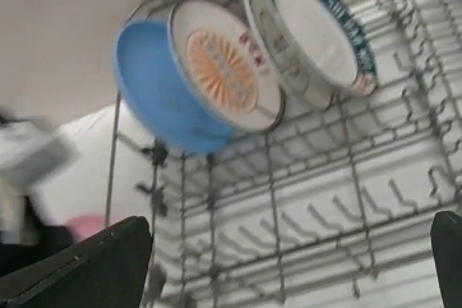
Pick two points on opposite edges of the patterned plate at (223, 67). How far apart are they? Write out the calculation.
Actual size ~ 18.8 cm
Opposite edges: (185, 0), (262, 131)
Size in pixels = sqrt((262 - 185)**2 + (131 - 0)**2) = 152 px
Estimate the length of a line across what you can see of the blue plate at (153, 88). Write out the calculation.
Actual size ~ 17.7 cm
Opposite edges: (122, 29), (204, 152)
Size in pixels = sqrt((204 - 122)**2 + (152 - 29)**2) = 148 px
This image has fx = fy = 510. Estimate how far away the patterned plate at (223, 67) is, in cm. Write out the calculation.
Distance from the camera = focal length * actual size / size in pixels = 510 * 18.8 / 152 = 63.1 cm
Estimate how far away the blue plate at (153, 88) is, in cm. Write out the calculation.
Distance from the camera = focal length * actual size / size in pixels = 510 * 17.7 / 148 = 61.0 cm
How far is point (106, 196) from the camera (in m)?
0.779
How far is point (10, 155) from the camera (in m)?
0.284
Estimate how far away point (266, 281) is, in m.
0.616
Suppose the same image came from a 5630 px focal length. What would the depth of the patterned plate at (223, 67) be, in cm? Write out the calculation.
Distance from the camera = focal length * actual size / size in pixels = 5630 * 18.8 / 152 = 696.3 cm
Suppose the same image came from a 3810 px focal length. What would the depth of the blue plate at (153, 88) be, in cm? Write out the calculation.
Distance from the camera = focal length * actual size / size in pixels = 3810 * 17.7 / 148 = 455.7 cm
